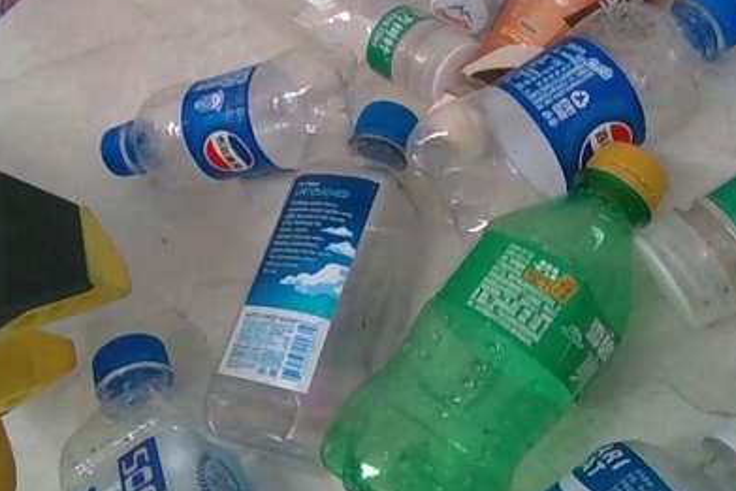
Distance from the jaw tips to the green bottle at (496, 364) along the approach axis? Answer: around 115 mm
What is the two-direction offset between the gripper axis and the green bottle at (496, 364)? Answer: right: 40 mm, down: 87 mm
